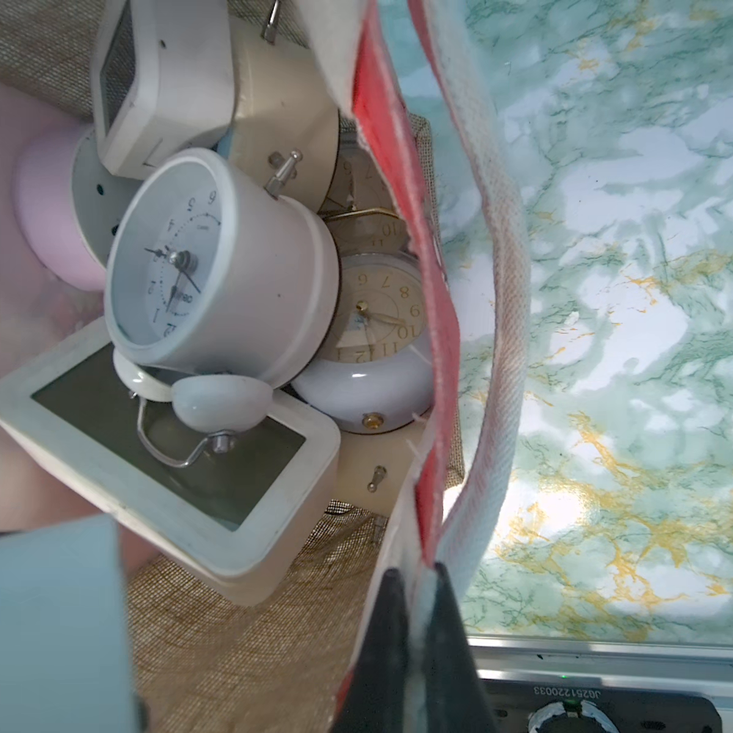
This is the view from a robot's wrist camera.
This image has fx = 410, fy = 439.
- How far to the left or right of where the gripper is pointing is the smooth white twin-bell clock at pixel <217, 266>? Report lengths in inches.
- Left: 2.3 inches
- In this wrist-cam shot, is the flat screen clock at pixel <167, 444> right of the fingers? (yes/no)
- No
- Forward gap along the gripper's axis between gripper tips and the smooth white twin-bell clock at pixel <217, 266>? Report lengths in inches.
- 2.9 inches
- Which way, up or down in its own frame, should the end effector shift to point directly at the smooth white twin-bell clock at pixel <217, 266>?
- Up
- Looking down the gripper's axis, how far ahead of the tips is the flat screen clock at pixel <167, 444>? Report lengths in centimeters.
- 7.2 centimeters
